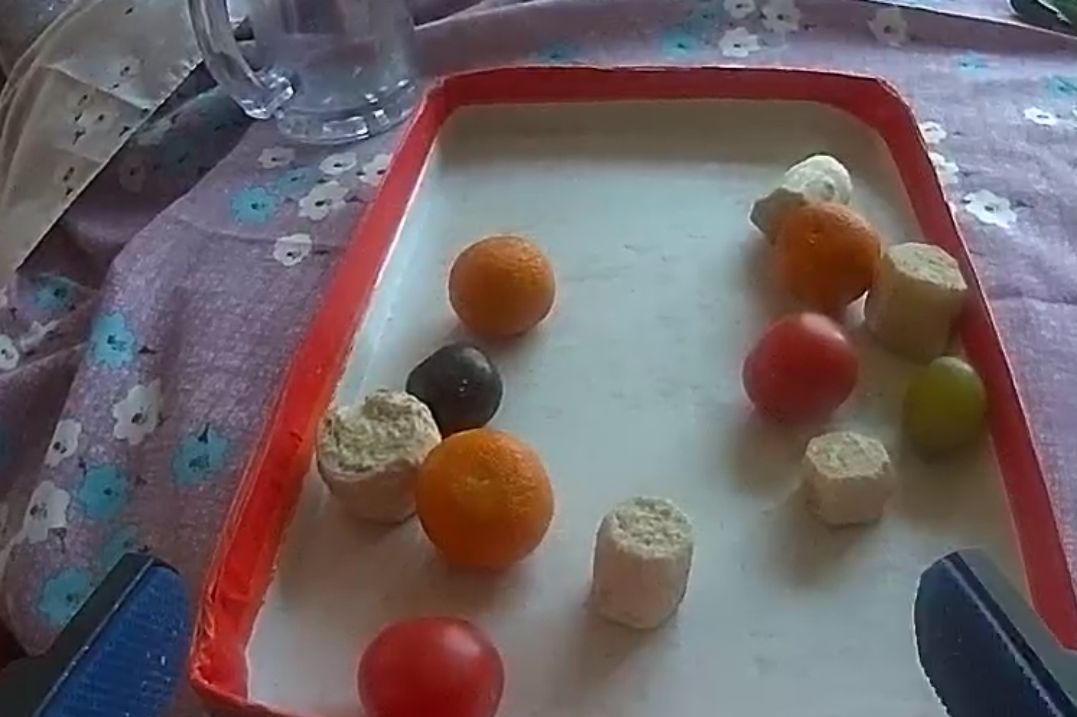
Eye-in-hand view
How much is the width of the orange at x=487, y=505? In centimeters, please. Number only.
3.4
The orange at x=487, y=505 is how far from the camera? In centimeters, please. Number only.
21.3
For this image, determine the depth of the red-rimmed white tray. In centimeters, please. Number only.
19.8
